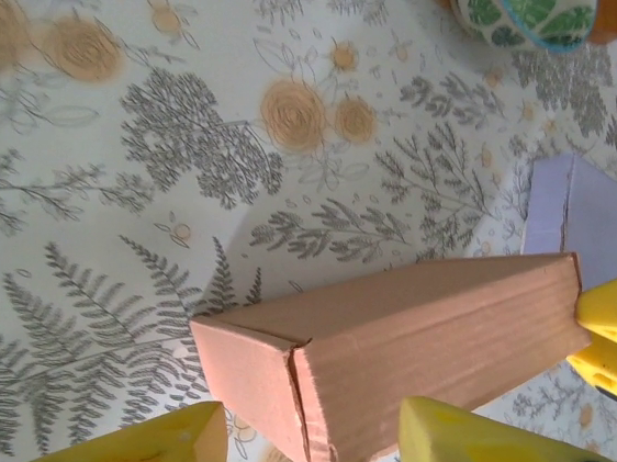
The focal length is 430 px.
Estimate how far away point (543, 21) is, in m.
0.31
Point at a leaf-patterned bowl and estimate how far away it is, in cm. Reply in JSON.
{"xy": [511, 24], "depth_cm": 25.7}
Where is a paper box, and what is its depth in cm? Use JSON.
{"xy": [317, 367], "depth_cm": 11.8}
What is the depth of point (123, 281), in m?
0.19
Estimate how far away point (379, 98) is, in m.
0.27
